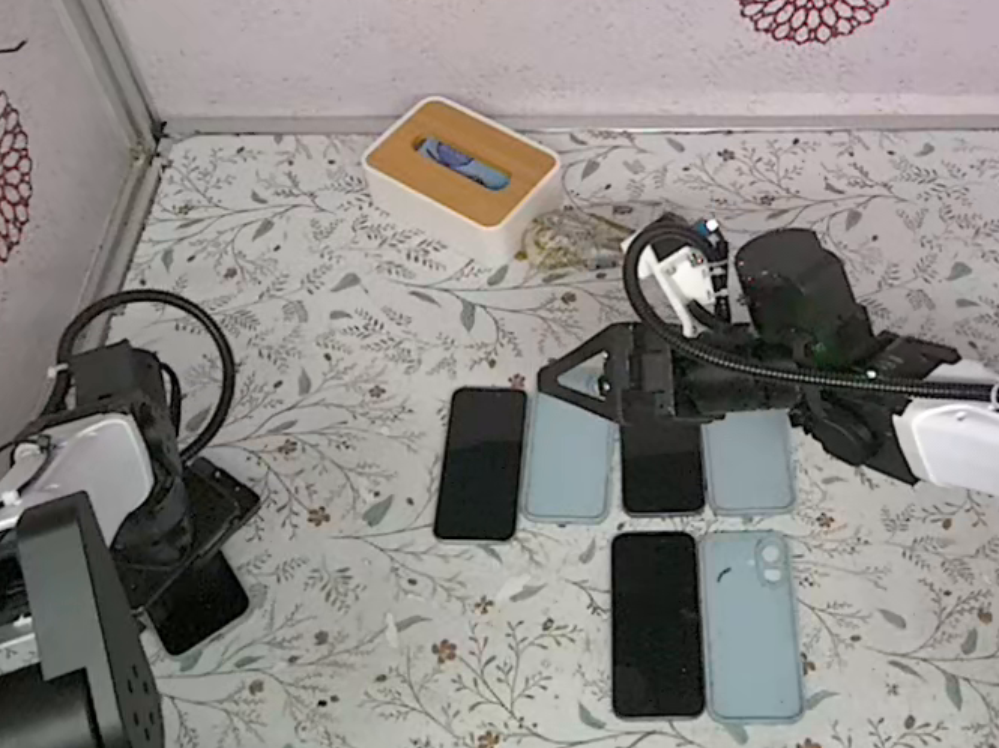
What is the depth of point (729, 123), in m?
1.268
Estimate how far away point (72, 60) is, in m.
1.153
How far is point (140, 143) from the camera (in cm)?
126.4
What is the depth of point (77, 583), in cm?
47.0
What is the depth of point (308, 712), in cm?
84.5
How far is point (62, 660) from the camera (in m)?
0.459
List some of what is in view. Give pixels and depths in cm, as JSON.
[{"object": "black phone", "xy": [482, 473], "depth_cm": 96.3}, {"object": "black phone with screen", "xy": [660, 660], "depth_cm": 86.3}, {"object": "white tissue box wooden lid", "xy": [443, 173], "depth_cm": 112.1}]
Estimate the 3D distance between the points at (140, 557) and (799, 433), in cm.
54.4
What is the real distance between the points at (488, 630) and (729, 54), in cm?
65.2
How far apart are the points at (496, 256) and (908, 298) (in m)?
0.407
